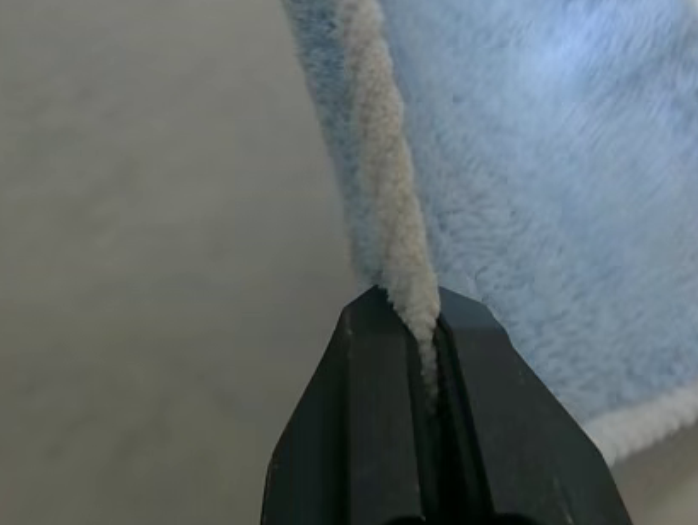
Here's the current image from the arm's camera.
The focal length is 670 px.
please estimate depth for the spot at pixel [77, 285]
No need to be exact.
0.17 m
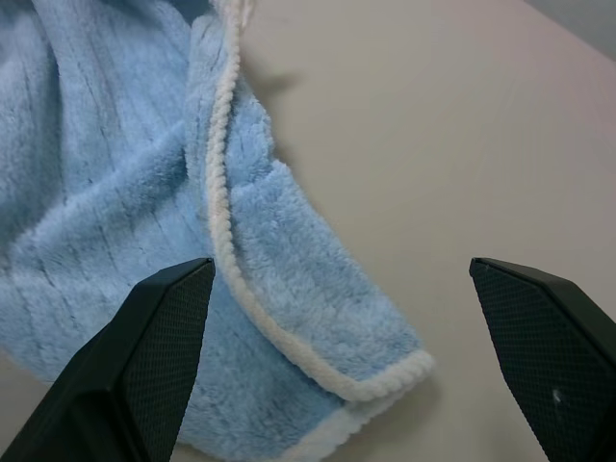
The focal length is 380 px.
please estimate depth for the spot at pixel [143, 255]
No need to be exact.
0.15 m
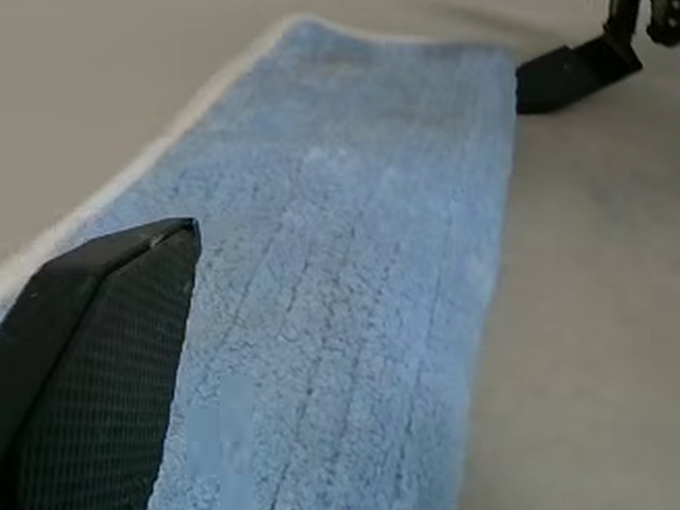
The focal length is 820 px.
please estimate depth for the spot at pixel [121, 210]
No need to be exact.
0.24 m
